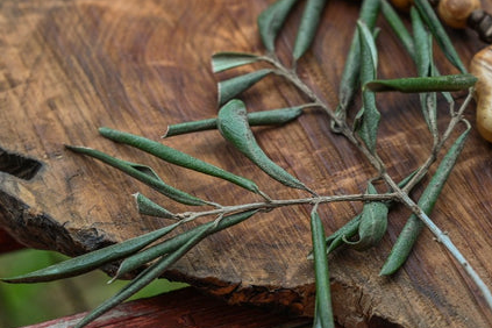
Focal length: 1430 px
What is the depth value of the olive leaf at column 249, row 143 (millimeters)?
314
What depth would a depth sensor at the camera report for point column 205, row 264 (millimeters)?
303
Looking at this photo, what's the depth of the green leaf at column 325, row 309 (millimeters)?
285
